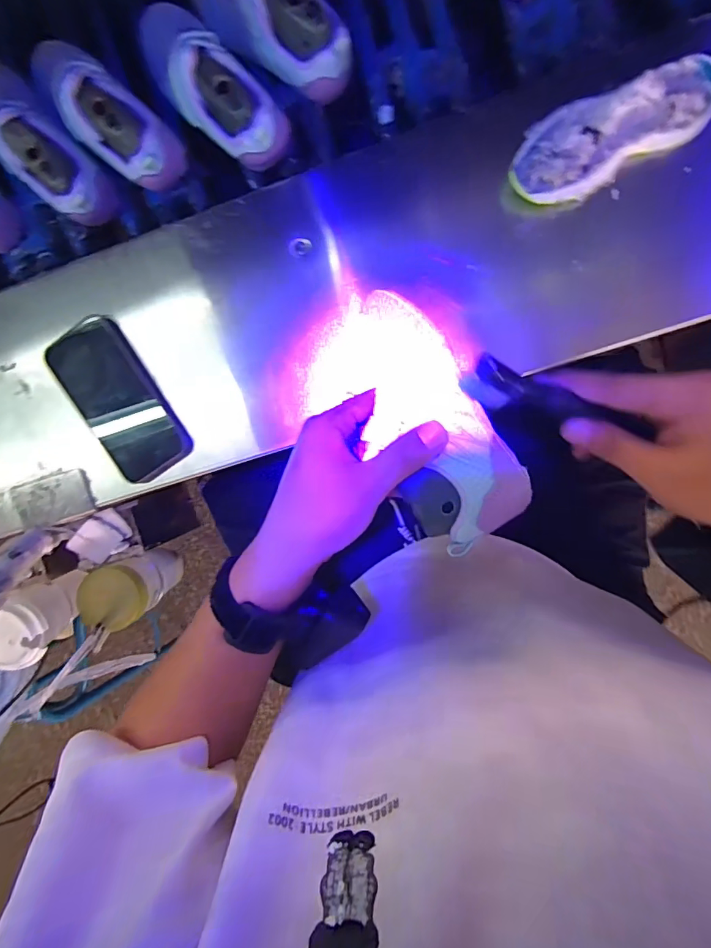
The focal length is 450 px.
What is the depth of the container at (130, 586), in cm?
58.6
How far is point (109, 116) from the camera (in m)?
0.384
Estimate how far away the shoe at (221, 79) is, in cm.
40.7
